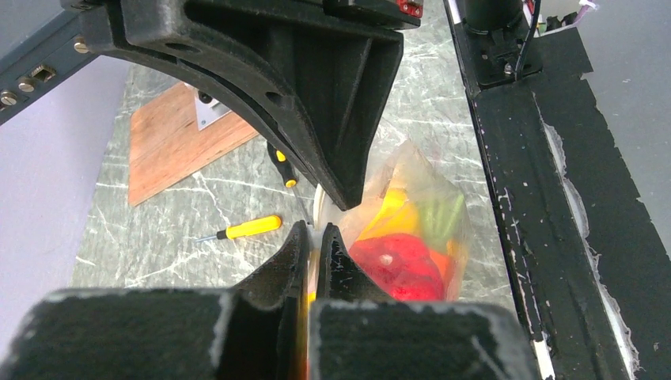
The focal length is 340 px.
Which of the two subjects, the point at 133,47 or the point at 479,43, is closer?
the point at 133,47

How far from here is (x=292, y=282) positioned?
3.30 inches

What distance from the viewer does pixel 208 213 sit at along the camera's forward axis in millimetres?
524

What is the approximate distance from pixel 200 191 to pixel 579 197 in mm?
504

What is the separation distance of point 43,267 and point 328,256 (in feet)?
2.271

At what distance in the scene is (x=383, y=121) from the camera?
45.3 cm

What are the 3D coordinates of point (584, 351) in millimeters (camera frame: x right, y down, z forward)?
(211, 134, 285)

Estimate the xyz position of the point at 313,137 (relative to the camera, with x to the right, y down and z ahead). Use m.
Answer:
(-0.008, -0.020, 0.123)

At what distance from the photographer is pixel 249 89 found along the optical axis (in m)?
0.105

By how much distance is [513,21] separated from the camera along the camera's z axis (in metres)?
0.407

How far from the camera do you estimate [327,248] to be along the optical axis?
0.366 ft

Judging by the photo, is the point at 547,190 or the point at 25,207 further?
the point at 25,207

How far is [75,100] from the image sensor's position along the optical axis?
0.684 m

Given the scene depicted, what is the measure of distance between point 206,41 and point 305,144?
0.057 m

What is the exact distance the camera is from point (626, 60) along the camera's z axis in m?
0.353

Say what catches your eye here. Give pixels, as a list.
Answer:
- bag [419,205]

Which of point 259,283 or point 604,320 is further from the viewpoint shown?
point 604,320

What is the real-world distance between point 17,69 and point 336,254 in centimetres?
34.4
